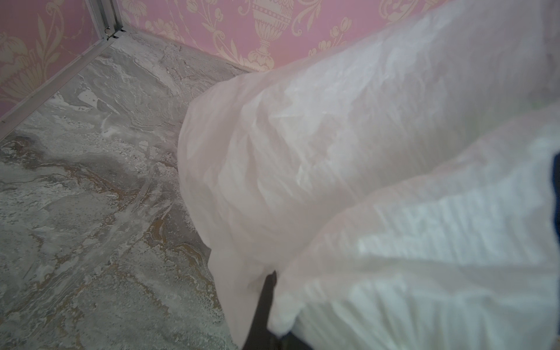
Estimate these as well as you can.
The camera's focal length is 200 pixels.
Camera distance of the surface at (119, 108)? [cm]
Somewhere near 29.5 centimetres.
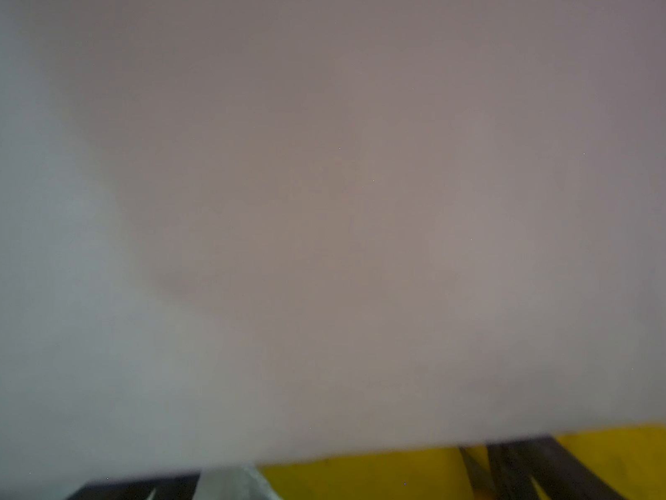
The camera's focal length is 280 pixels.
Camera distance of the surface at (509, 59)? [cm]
Somewhere near 17.4 centimetres.
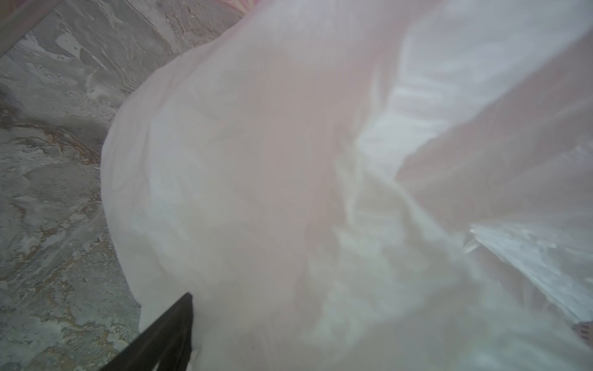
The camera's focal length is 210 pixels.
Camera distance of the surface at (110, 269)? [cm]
Somewhere near 20.2 centimetres.
